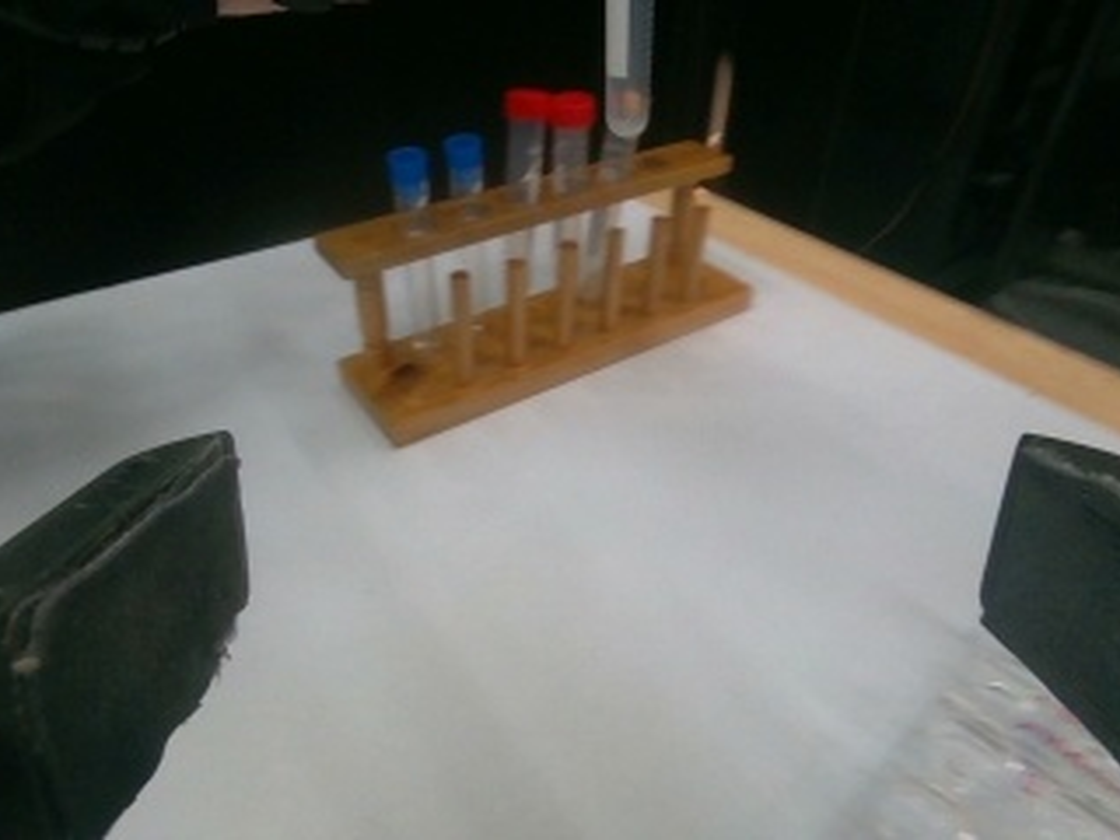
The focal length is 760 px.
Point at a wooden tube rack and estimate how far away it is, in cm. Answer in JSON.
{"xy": [516, 348], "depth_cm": 38.5}
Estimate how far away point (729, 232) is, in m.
0.599
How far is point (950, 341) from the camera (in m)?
0.475
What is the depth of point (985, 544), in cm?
31.4
